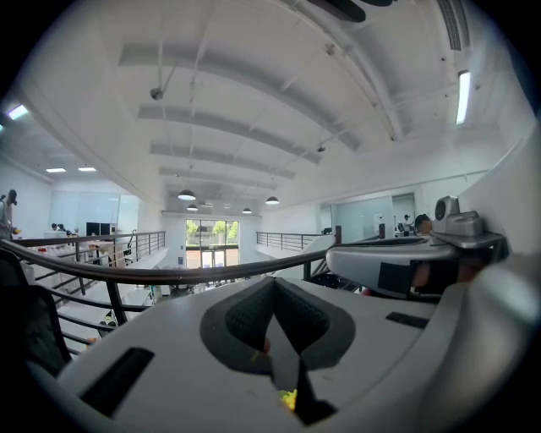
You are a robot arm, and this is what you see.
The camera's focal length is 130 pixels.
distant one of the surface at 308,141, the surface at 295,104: the surface at 308,141
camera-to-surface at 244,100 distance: 209 cm
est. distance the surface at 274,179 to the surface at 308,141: 245 cm
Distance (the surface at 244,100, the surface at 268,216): 522 cm
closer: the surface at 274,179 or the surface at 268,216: the surface at 274,179
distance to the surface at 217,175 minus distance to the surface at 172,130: 247 cm
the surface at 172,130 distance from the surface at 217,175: 256 cm
